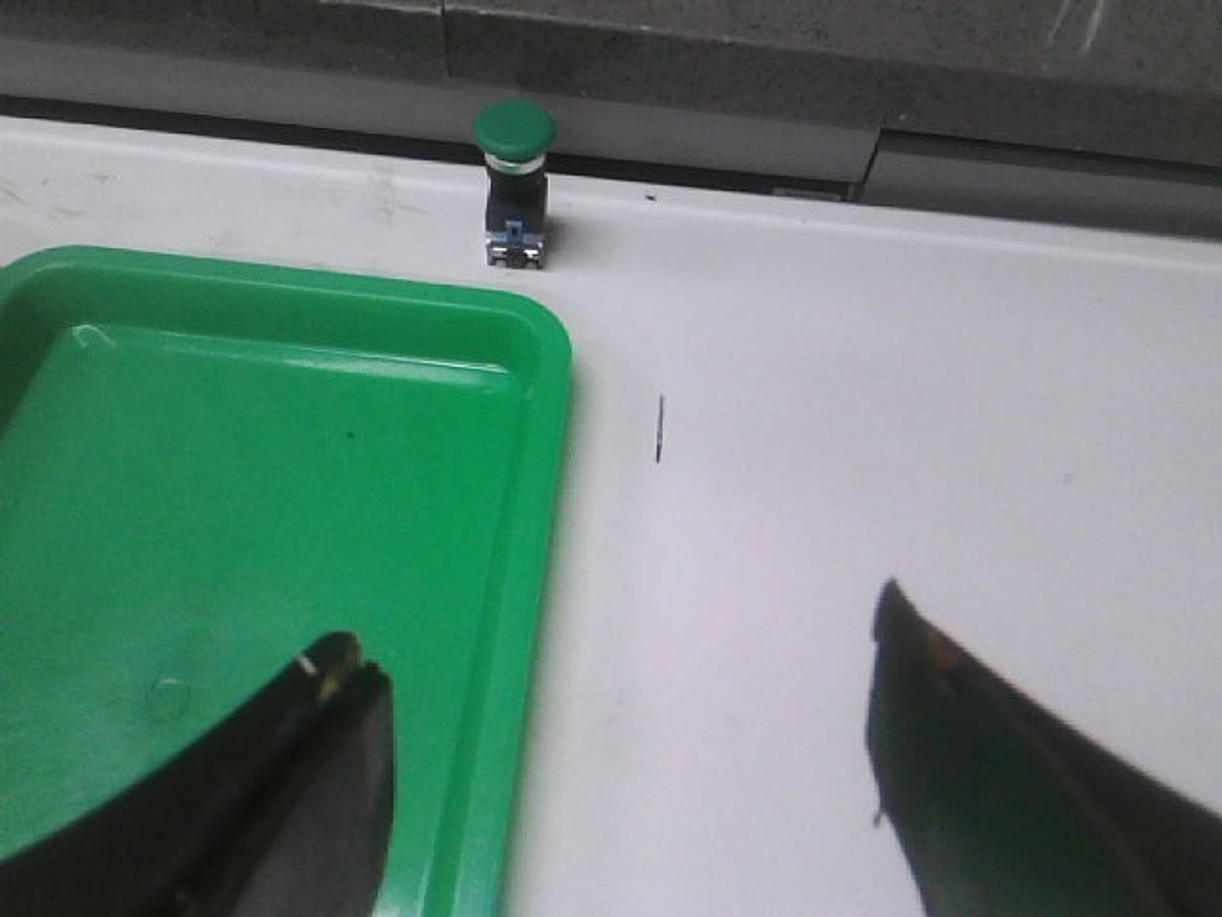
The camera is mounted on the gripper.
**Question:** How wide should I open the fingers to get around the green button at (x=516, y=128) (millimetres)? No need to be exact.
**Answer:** 36 millimetres

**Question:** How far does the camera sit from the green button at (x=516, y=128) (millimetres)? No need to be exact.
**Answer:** 435 millimetres

